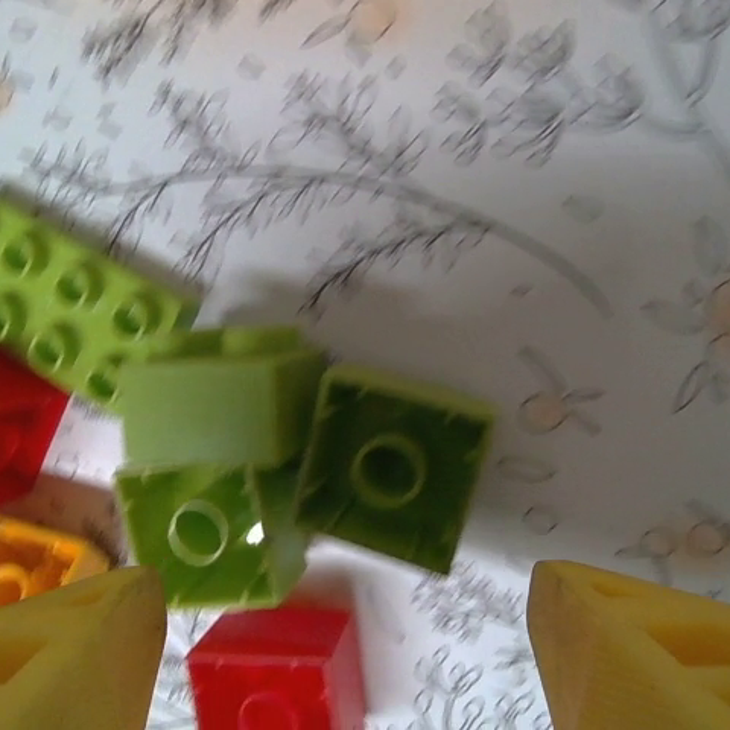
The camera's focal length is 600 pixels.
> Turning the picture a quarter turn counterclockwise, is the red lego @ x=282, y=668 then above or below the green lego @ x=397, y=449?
below
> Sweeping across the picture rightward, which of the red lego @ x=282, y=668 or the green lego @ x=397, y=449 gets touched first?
the red lego
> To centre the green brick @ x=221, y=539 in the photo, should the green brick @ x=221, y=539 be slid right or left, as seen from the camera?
right
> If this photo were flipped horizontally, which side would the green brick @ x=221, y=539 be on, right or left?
right
